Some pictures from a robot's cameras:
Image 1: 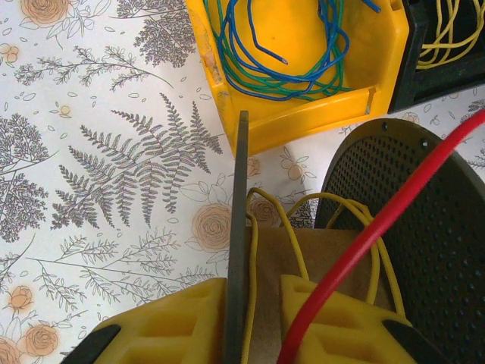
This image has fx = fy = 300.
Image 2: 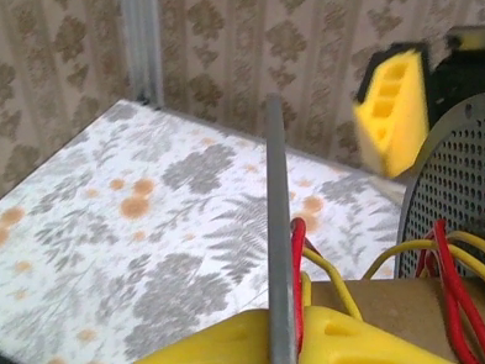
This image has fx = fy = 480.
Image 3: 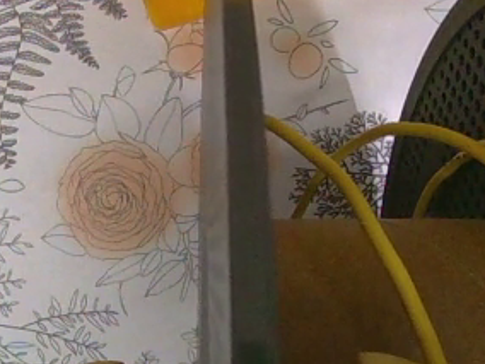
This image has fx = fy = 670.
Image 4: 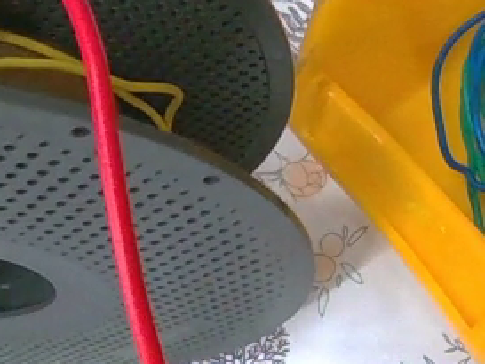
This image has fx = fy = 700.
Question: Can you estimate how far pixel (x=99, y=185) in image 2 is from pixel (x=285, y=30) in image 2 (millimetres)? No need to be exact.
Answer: 364 mm

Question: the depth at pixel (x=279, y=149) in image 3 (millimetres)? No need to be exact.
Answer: 232 mm

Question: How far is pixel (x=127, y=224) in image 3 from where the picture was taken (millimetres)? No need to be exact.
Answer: 231 mm

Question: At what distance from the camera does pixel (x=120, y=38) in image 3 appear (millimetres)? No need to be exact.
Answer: 223 mm

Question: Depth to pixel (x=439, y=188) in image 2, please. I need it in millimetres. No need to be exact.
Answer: 162 mm

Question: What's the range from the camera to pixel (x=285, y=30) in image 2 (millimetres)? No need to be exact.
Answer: 728 mm

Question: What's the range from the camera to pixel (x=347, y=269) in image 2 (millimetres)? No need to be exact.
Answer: 627 mm

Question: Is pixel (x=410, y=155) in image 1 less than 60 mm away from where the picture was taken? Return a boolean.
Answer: false

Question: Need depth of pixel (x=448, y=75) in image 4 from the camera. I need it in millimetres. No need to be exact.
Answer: 265 mm

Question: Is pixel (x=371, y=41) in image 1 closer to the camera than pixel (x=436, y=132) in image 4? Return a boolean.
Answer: true

